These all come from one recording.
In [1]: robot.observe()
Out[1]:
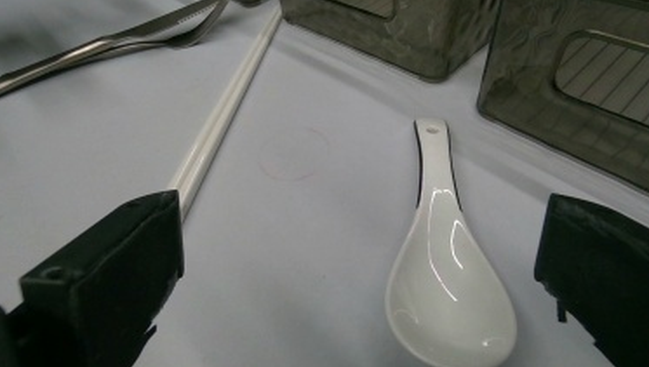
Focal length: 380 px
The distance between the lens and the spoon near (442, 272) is 0.152 meters.
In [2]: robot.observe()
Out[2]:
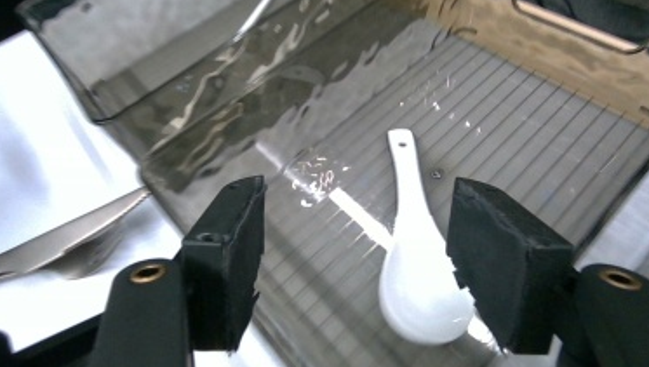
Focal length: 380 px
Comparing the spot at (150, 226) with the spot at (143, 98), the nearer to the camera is the spot at (143, 98).
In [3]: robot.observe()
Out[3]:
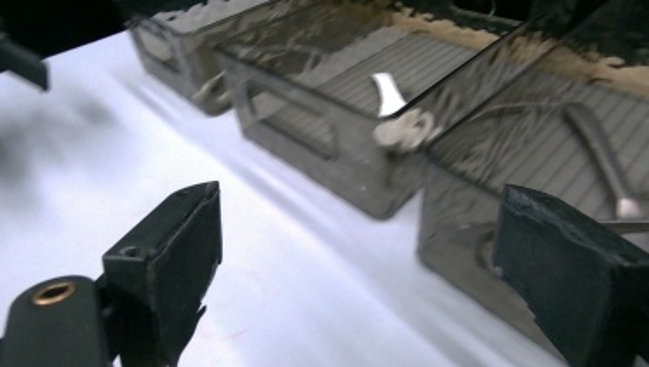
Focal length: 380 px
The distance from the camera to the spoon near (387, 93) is 0.310 meters.
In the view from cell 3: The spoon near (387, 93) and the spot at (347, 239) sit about 0.142 meters from each other.
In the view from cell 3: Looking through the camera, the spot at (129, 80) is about 0.406 meters away.
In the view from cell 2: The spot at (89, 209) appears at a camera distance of 0.255 meters.
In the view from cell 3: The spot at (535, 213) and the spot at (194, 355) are 0.169 meters apart.
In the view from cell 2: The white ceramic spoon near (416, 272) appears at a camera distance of 0.187 meters.
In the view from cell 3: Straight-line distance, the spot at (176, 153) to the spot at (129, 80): 0.164 meters.
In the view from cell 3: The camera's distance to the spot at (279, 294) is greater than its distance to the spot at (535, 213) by 0.122 meters.
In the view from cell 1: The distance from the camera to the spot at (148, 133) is 0.232 meters.
